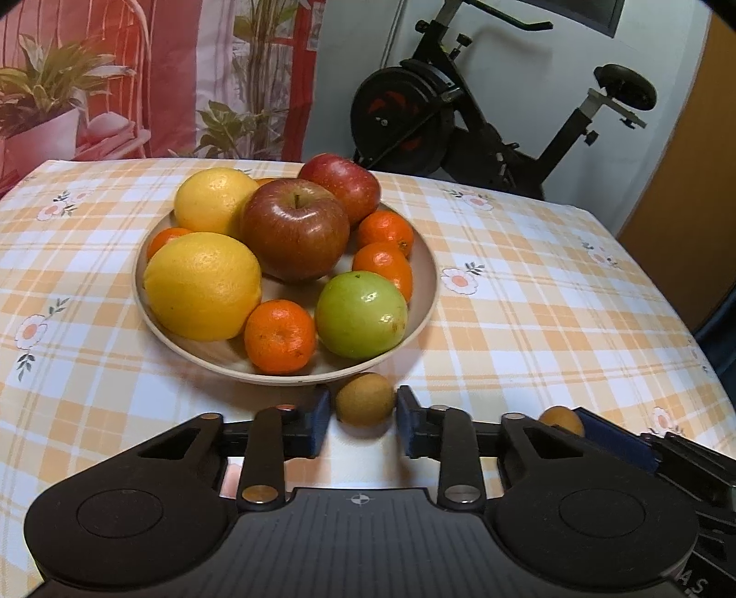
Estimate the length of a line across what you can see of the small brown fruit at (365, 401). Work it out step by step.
Actual size ≈ 2.5 cm
Edge pixels: (365, 373), (365, 428)
Size in the image = 428 − 373 = 55 px
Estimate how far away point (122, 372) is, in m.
0.16
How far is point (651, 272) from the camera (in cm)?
56.3
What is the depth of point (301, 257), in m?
0.19
